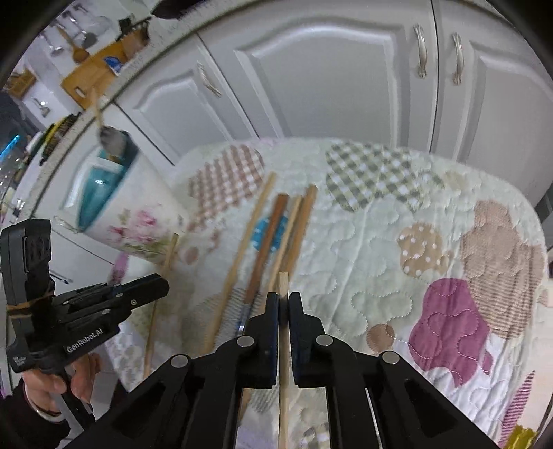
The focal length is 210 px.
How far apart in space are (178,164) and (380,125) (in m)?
0.429

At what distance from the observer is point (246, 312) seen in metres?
0.177

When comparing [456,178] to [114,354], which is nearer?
[456,178]

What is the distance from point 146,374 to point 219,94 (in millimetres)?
565

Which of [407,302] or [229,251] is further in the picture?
[229,251]

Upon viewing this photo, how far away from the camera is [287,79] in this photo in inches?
13.45

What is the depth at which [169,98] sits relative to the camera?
1.443 ft

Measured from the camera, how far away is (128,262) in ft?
0.922

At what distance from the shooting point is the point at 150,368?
7.16 inches

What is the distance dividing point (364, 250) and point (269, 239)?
0.086 meters

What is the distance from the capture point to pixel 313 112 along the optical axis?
405 millimetres

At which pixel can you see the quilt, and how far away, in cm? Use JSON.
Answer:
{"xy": [380, 241], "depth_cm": 16.5}

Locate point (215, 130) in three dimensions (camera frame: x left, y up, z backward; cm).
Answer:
(18.6, 33.8, -54.1)

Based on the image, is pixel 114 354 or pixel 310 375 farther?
pixel 114 354

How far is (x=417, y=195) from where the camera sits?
0.167 metres

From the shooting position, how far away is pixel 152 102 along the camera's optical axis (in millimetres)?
453

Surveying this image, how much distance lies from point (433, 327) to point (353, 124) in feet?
1.430

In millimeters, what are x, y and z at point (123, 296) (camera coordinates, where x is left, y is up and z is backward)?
(124, -41, -134)

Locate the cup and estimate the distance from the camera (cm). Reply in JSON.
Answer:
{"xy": [114, 204], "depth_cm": 15.2}
